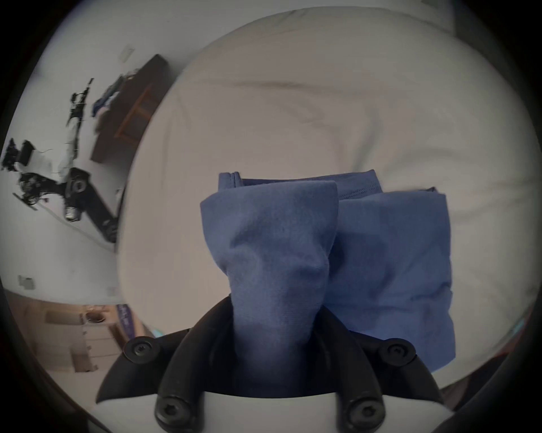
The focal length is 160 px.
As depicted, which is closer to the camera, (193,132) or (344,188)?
(344,188)

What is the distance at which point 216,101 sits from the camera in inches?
10.41

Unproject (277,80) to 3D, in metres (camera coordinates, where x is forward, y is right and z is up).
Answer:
(0.210, 0.011, 0.236)

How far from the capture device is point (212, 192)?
203 millimetres

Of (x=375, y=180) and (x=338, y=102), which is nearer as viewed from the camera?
(x=375, y=180)

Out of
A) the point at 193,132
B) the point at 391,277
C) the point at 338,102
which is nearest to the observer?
the point at 391,277

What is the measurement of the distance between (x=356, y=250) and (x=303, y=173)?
3.55 inches

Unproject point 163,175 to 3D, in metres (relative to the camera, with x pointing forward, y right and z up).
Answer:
(0.276, -0.223, 0.086)

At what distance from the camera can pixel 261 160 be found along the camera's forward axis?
0.599 ft

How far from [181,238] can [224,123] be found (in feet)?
0.64

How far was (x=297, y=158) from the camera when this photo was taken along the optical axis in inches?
6.48

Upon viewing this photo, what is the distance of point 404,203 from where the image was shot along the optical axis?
11.0cm

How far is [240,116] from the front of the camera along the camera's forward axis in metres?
0.22

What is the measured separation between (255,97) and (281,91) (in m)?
0.05

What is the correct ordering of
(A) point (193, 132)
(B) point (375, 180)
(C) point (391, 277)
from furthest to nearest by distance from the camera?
(A) point (193, 132)
(B) point (375, 180)
(C) point (391, 277)

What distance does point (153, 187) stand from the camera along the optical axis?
0.28 m

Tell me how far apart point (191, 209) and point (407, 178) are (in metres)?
0.27

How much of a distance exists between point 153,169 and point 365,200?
0.42m

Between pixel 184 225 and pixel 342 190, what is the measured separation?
0.21m

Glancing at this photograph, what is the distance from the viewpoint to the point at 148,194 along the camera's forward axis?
11.54 inches

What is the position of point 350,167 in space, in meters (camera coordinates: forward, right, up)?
(0.141, 0.077, 0.049)

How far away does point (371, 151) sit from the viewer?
134mm
